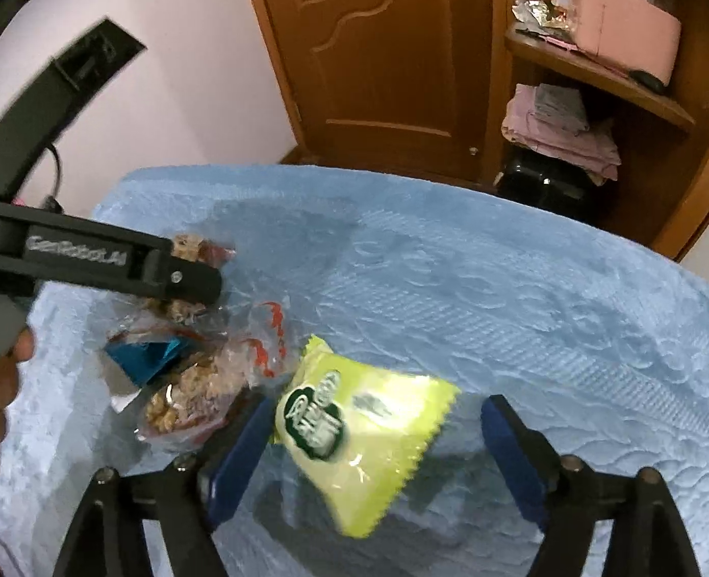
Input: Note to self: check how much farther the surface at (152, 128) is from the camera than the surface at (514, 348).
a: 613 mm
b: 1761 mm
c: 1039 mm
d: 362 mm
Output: a
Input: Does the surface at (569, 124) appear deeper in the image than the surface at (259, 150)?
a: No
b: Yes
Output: a
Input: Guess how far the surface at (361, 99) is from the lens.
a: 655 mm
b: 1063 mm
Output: b
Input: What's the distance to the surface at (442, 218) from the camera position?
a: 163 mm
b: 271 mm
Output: a
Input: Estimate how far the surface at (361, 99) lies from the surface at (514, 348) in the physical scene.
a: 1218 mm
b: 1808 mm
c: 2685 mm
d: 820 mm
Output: a
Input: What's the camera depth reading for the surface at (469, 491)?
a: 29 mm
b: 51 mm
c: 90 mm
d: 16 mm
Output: c
